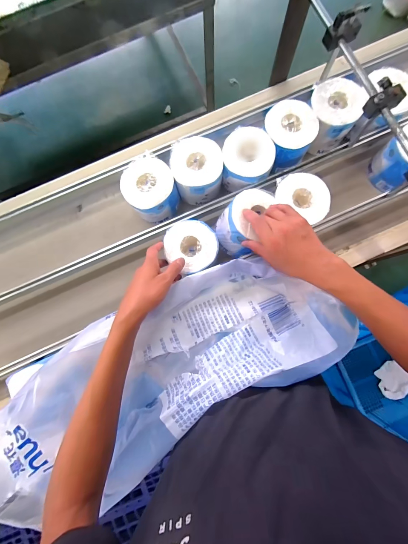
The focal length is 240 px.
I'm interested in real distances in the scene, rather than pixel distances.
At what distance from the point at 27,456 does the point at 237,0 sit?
277.9cm

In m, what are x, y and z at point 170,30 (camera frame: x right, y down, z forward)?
(-0.224, -1.598, 1.597)

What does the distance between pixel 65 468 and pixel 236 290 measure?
35.4cm

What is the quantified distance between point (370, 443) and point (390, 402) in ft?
5.47

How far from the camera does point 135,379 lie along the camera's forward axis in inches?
17.97

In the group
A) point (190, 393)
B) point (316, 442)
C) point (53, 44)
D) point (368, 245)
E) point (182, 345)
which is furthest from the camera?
point (53, 44)

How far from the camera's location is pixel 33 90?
159.0 cm

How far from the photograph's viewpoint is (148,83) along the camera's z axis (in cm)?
189.8

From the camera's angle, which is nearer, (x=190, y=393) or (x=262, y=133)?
(x=190, y=393)

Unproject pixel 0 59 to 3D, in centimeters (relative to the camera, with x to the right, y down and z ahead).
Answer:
(-69.0, -72.1, 82.0)

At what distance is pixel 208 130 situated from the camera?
60.6cm

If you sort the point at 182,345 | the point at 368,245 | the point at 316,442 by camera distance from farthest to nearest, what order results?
the point at 368,245 → the point at 182,345 → the point at 316,442

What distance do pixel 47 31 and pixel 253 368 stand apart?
1234 millimetres

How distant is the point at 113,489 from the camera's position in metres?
0.38

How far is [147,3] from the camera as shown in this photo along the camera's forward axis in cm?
89.3

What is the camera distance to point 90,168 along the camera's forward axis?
665 mm

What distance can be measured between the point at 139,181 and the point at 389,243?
60.7 centimetres

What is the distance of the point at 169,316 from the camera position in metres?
0.46

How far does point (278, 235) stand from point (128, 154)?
1.676ft

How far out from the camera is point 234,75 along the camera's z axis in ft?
6.83

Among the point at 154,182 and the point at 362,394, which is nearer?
the point at 154,182

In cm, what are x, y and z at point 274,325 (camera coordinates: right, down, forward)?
(12.9, 9.8, 44.2)

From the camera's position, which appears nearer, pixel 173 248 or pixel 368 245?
pixel 173 248
